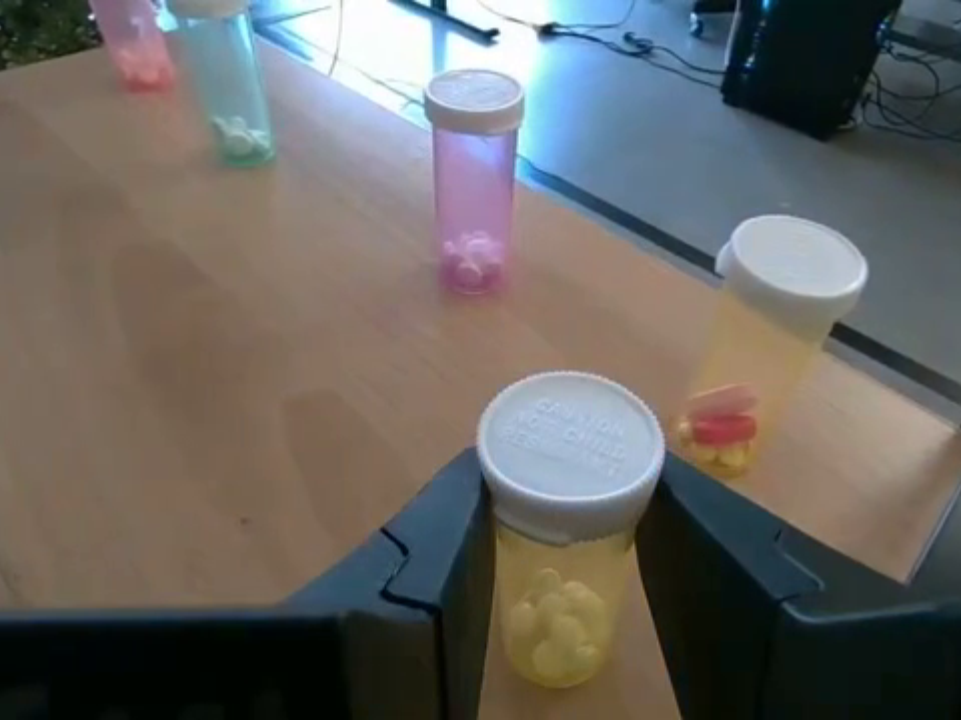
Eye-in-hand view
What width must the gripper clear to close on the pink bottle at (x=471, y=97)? Around 2 centimetres.
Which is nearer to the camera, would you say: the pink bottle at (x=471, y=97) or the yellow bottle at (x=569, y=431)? The yellow bottle.
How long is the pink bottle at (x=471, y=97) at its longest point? Around 6 centimetres.
